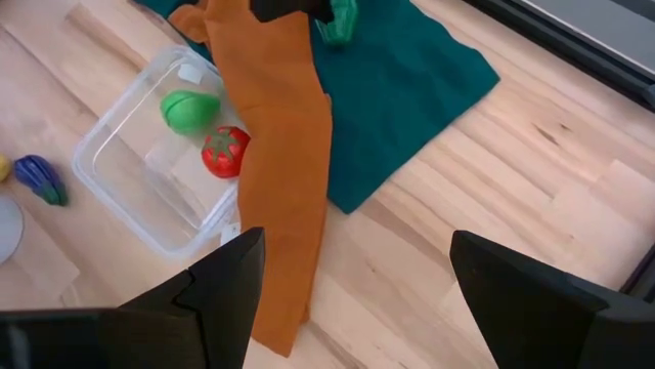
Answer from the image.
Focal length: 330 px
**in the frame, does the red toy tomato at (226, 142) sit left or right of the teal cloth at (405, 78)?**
left

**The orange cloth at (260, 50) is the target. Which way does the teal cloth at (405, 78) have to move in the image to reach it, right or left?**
left

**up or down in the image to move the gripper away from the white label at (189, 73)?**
down

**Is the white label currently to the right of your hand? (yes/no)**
No

